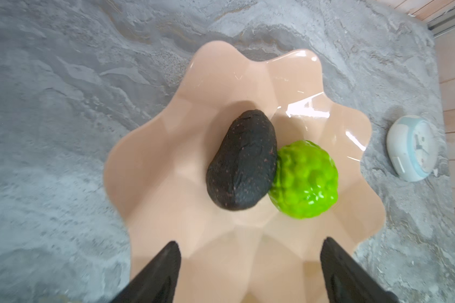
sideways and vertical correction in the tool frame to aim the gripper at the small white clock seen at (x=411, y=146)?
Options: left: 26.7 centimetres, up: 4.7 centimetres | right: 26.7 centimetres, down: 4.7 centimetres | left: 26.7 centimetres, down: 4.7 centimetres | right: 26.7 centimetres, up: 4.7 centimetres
right: 26.7 centimetres, down: 4.7 centimetres
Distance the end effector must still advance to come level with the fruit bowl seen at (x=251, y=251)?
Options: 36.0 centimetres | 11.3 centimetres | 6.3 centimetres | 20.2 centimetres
6.3 centimetres
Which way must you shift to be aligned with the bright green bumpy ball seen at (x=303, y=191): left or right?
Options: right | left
right
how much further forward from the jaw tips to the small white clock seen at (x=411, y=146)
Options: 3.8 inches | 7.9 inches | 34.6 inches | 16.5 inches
7.9 inches
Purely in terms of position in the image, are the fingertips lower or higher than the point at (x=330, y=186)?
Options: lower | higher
lower
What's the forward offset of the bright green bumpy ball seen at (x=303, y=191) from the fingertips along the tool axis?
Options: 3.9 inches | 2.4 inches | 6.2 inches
2.4 inches
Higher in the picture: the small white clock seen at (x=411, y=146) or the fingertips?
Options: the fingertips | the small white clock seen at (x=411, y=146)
the small white clock seen at (x=411, y=146)
